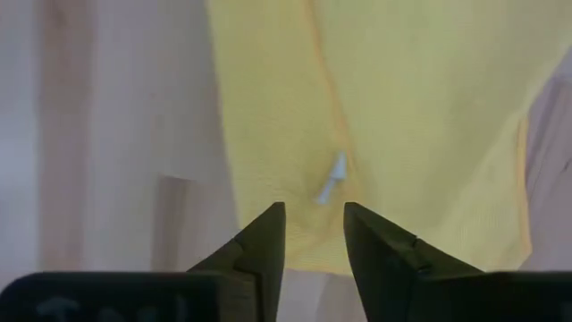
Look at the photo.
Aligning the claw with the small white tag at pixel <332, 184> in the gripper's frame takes 0.8 in to the right and 1.1 in down.
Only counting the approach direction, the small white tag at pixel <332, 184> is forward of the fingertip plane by 3.4 in.
